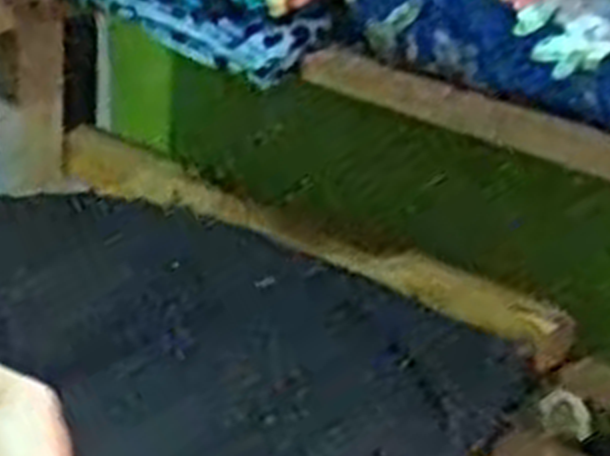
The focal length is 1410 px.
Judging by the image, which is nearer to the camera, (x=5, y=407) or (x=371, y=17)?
(x=5, y=407)

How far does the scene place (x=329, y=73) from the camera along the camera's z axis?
1.025 m

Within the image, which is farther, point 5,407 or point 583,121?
point 583,121

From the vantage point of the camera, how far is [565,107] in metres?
0.935

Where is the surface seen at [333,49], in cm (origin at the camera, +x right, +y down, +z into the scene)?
(1.9, -12.8, 102.5)

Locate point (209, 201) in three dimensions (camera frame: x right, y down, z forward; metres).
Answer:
(-0.087, -0.024, 1.275)

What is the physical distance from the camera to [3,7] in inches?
47.89

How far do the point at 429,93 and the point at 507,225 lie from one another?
11.9cm

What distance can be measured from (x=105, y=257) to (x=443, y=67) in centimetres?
37.0

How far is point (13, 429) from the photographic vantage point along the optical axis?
1.611 ft

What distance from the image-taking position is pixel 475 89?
970mm

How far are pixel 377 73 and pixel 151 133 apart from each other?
1.966 feet

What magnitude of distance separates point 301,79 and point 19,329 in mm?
371

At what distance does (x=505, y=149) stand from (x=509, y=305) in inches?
8.65

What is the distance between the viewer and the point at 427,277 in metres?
1.175

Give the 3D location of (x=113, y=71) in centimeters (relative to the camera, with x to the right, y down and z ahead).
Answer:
(-20.5, -16.8, 150.9)

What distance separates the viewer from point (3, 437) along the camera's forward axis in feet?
1.603

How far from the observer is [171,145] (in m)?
1.562

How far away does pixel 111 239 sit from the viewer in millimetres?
1201

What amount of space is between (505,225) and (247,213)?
0.304 metres
